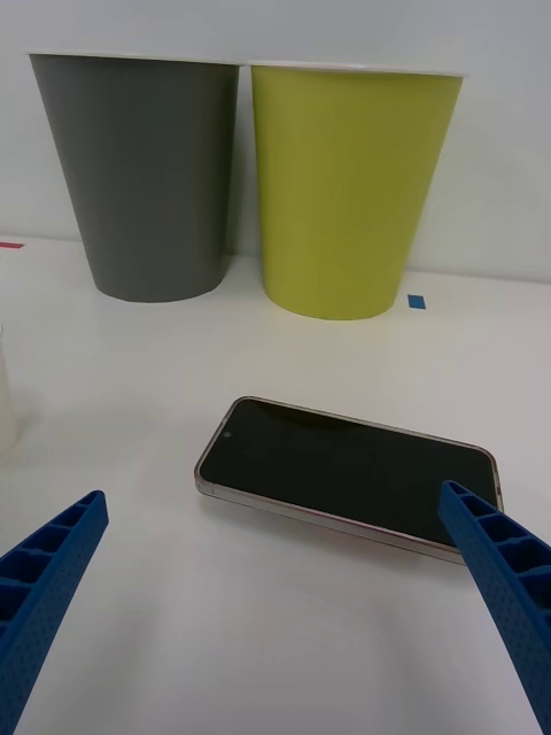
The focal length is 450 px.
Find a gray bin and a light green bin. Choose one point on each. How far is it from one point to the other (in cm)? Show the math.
Gray bin: at (144, 172), depth: about 41.9 cm
Light green bin: at (351, 190), depth: about 40.2 cm
Gap in the image plane: about 19.3 cm
Depth gap = 41.9 - 40.2 = 1.7 cm
Total distance = sqrt(gap in the image plane^2 + depth gap^2) = sqrt(19.3^2 + 1.7^2) = 19.4 cm
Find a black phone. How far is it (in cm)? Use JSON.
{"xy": [351, 461], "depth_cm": 25.7}
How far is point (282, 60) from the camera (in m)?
0.500
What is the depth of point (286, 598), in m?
0.226
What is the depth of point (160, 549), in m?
0.246
